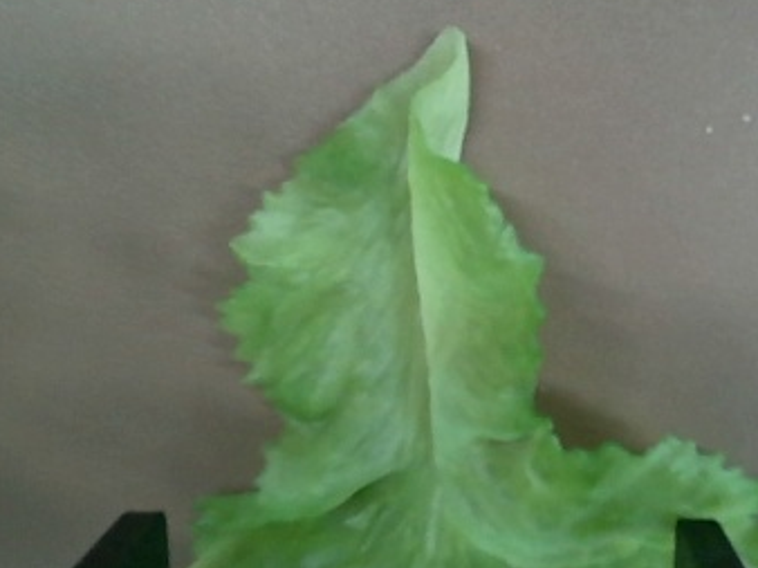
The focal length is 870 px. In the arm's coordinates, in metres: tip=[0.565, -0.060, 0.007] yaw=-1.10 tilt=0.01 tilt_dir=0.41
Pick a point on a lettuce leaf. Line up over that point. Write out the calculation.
Lettuce leaf: at (416, 423)
Spot straight below the gripper: (428, 537)
Gap right in the image ≈ -0.002 m
Gap up in the image ≈ 0.023 m
Image right, in the arm's axes = (cos(yaw), sin(yaw)) = (cos(-1.10), sin(-1.10)) = (0.454, -0.891)
Image up, in the arm's axes = (-sin(yaw), cos(yaw)) = (0.891, 0.454)
Move = gap right * image right + gap up * image up = -0.002 * (0.454, -0.891) + 0.023 * (0.891, 0.454) = (0.020, 0.012) m
Goal = tip + move = (0.565, -0.060) + (0.020, 0.012) = (0.585, -0.048) m
Distance to move = sqrt(0.020^2 + 0.012^2) = 0.023 m
Lined up before the move (within 0.02 m)? 0.023 >= 0.02, so no
